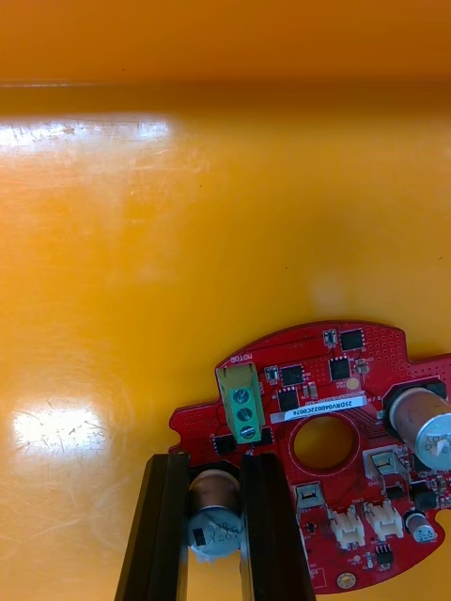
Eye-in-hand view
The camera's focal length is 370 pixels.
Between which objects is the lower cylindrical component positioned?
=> It is positioned between the two dark fingers of the gripper.
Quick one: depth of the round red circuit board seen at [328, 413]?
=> 0.111m
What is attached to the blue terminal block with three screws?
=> The terminal block with three screws is green, not blue, and it is mounted on the circuit board.
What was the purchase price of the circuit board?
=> That cannot be determined from the photo.
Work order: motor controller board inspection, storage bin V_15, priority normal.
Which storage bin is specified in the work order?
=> Storage bin V_15.
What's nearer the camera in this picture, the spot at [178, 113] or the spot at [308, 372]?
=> the spot at [178, 113]
